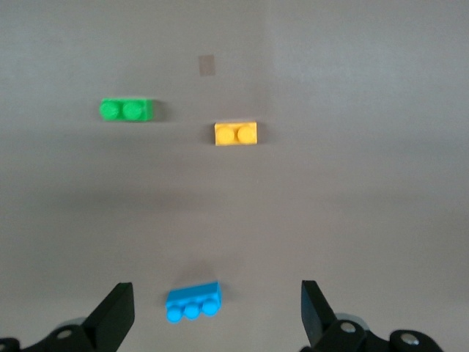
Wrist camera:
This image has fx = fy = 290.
Q1. Move the green brick at x=114, y=109, not the camera: which way, horizontally, gets it centred in the image?
A1. Right

Q2. The green brick at x=114, y=109 is the goal: which vertical direction on screen gets the blue brick at x=186, y=302 there?
A2. Up

Q3. Which way in the frame, right or left, does the blue brick at x=186, y=302 need to be nudged to align with the gripper?
A3. Right

Q4. Image-space vertical direction of the blue brick at x=186, y=302 relative to the small yellow plastic two-stud block at x=231, y=133: up or down?
A4. Down

Q5. Versus the small yellow plastic two-stud block at x=231, y=133, is the green brick at x=114, y=109 further right or further left in the image?
A5. Left

Q6. Is 17 centimeters forward too far, in the sense that the gripper's fingertips would go past the blue brick at x=186, y=302?
A6. Nope

Q7. moving the gripper 43 centimeters forward: do the fingertips end up short of the small yellow plastic two-stud block at x=231, y=133?
A7. Nope

